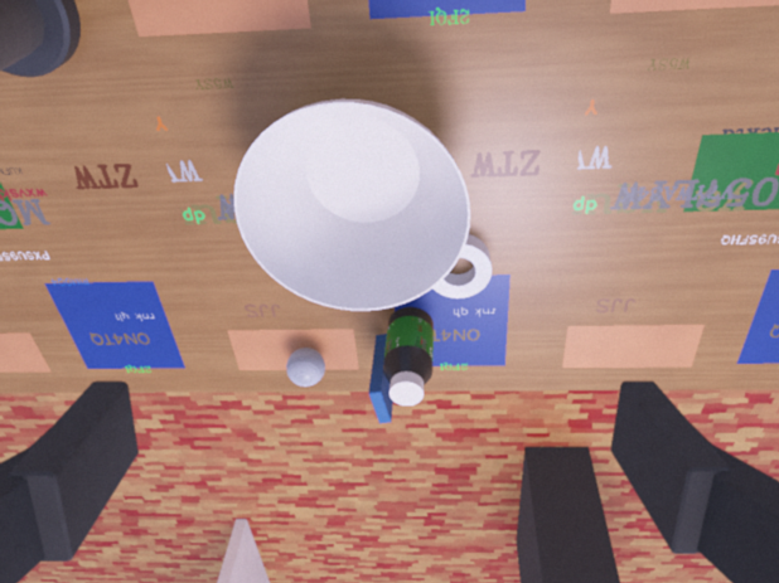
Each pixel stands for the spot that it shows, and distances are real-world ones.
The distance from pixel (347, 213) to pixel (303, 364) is 169 millimeters.
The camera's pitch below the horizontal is 53°.
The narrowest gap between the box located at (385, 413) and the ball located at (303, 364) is 57 millimeters.
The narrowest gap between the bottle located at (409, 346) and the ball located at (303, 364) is 74 millimeters.
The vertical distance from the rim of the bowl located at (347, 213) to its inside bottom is 76 millimeters.
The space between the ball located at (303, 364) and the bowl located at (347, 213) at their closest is 127 millimeters.
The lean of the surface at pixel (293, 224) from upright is 31°.
